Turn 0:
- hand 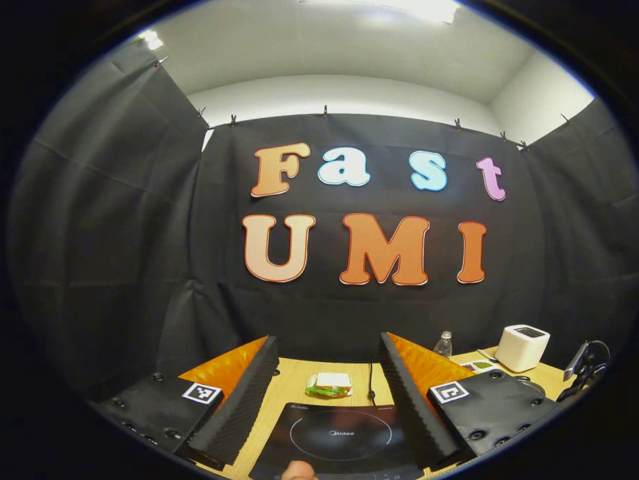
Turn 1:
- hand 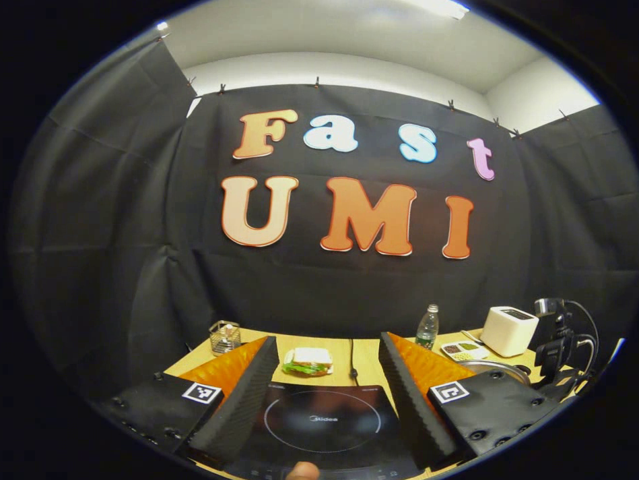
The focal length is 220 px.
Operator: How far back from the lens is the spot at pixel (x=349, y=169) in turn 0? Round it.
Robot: 99 cm
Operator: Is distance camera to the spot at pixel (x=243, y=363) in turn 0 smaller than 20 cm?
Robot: yes
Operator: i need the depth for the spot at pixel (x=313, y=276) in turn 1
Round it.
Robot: 84 cm
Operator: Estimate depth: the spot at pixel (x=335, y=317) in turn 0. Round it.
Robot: 85 cm
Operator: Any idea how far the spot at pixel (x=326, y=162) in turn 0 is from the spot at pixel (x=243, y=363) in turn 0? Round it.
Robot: 106 cm
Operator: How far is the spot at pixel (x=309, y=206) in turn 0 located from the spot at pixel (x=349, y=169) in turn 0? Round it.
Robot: 29 cm
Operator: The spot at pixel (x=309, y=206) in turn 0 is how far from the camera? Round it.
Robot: 97 cm
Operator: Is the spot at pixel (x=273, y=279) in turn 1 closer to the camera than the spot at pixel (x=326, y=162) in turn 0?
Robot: yes
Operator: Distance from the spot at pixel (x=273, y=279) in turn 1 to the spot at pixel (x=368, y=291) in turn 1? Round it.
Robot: 39 cm
